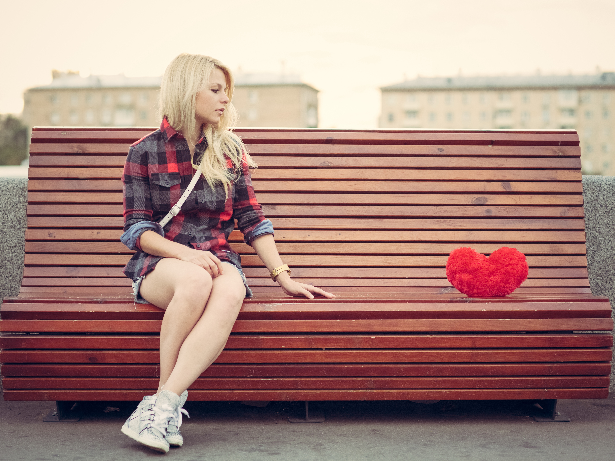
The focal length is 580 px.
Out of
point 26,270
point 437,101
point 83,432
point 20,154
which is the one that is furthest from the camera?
point 437,101

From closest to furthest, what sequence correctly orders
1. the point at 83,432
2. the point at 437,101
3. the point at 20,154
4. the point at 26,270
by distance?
the point at 83,432 < the point at 26,270 < the point at 20,154 < the point at 437,101

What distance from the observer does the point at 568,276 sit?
3.31 meters

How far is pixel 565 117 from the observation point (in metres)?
78.7

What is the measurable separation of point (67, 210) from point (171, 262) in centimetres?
110

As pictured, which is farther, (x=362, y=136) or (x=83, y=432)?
(x=362, y=136)

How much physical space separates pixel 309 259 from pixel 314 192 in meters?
0.41

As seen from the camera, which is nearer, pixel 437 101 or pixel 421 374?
pixel 421 374

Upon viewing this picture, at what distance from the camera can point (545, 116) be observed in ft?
258

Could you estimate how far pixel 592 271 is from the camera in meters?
3.52

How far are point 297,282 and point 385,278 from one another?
0.69 meters

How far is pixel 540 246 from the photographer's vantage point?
3.37 meters

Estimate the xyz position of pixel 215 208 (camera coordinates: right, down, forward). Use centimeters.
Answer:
(-45, -11, 287)

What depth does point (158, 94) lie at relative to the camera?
295 centimetres

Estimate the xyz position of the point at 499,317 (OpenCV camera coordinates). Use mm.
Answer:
(887, 401, 2695)

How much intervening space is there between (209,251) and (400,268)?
3.83 feet

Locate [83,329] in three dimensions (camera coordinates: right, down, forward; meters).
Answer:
(-1.01, 0.45, 2.64)

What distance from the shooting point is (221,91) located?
9.42 feet

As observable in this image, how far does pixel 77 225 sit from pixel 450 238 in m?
2.14

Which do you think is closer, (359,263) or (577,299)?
(577,299)

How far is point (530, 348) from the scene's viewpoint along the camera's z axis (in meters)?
2.73

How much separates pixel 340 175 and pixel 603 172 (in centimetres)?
8516

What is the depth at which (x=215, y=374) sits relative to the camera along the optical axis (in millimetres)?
2686
